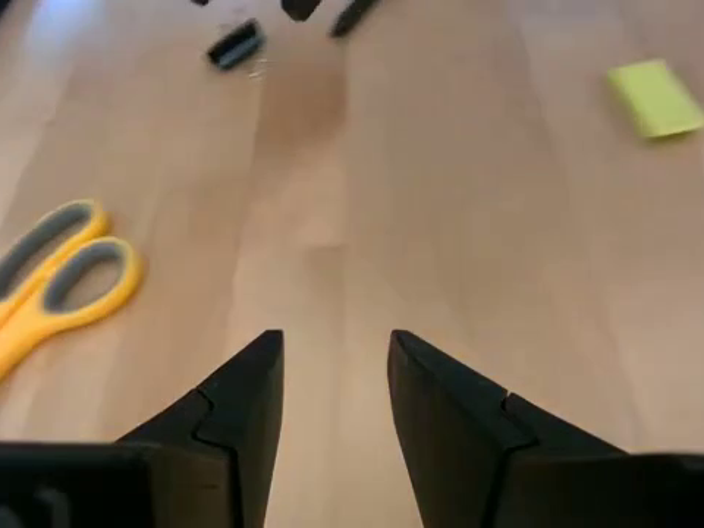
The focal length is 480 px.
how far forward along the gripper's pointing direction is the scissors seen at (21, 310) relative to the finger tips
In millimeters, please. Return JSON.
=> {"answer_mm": 93}
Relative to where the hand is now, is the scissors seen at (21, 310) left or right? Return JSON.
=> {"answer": "left"}
